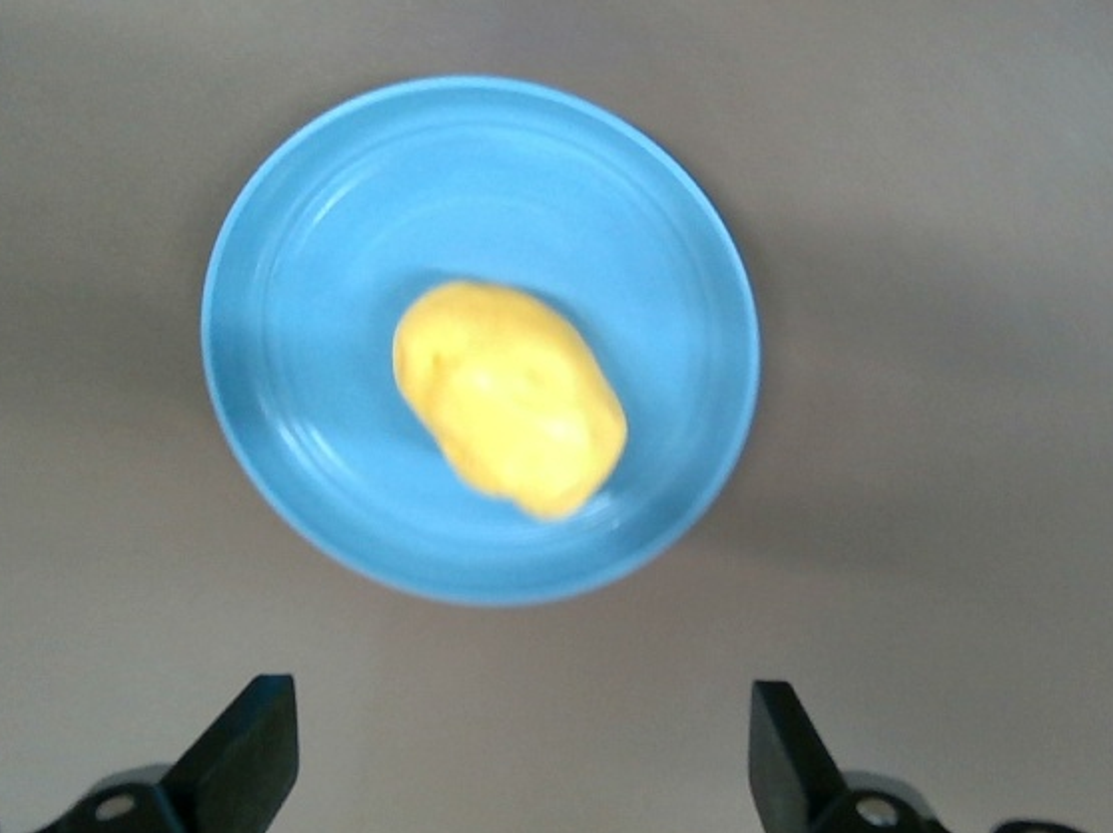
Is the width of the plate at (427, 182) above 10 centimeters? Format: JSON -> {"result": true}
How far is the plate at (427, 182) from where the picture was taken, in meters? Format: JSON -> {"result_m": 0.26}
